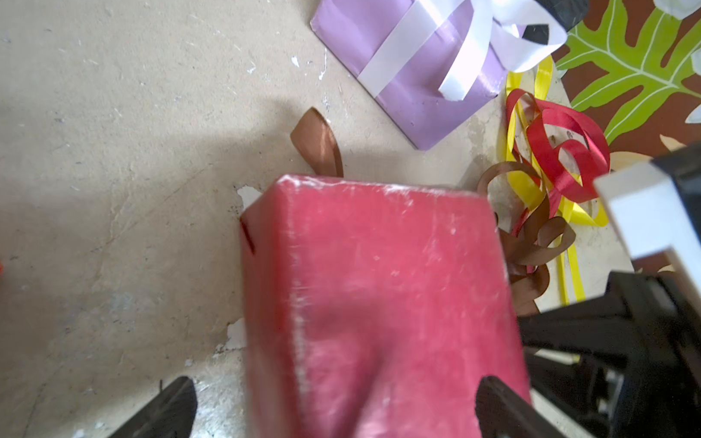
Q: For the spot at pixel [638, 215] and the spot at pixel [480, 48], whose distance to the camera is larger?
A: spot at pixel [480, 48]
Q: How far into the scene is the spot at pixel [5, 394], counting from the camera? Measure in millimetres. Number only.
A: 107
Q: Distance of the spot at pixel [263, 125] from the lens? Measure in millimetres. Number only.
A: 194
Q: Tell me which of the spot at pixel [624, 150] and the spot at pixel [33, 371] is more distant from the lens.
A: spot at pixel [624, 150]
